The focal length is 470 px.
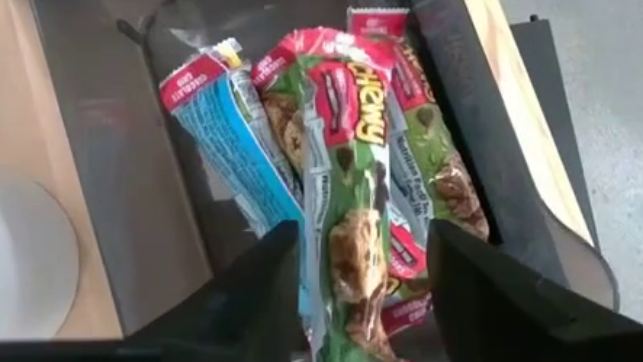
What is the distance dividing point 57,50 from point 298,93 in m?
0.08

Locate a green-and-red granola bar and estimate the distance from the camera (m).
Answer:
[353, 221], 0.157 m

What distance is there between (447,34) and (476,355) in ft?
0.46

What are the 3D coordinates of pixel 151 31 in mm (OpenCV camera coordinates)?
(-82, -72, 221)

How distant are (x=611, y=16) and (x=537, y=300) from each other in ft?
4.28

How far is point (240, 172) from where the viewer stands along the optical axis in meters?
0.19

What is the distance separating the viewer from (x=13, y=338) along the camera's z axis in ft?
0.53

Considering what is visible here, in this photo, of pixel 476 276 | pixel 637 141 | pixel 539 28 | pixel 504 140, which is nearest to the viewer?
pixel 476 276

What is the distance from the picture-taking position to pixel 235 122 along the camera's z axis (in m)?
0.18

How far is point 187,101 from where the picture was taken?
7.53 inches

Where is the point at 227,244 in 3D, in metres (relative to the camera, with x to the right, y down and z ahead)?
(-0.043, 0.029, 0.217)

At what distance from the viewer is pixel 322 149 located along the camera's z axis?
16.8 centimetres

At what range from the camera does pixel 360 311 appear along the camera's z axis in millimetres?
150

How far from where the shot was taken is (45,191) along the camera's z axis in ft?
0.70

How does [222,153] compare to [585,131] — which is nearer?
[222,153]

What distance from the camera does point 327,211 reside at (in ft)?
0.53

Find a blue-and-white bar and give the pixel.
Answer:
(232,133)

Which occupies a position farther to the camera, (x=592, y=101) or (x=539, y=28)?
(x=592, y=101)

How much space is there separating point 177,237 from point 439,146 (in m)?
0.11
